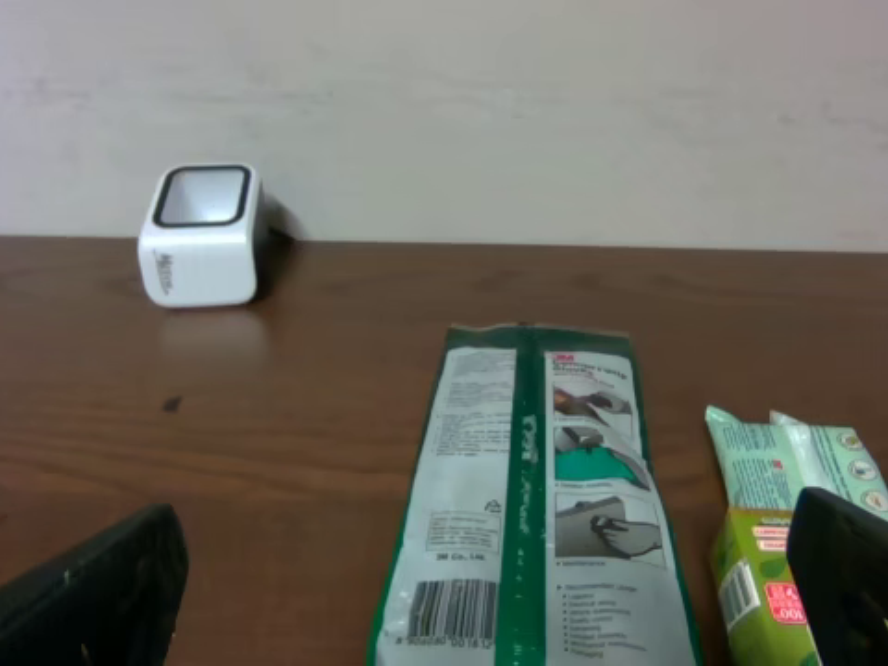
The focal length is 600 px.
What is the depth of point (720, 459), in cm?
33.2
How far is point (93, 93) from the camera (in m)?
0.553
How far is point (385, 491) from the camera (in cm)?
32.9
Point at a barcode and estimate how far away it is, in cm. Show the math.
Location: (454, 604)
Edge pixels: (412, 607), (495, 609)
Apparent size = sqrt((495 - 412)**2 + (609 - 607)**2) = 83 px
True size ~ 3.5 cm
Depth = focal length * true size / apparent size = 600 * 3.5 / 83 = 25.3 cm
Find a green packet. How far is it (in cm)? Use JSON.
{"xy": [783, 456], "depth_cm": 31.9}
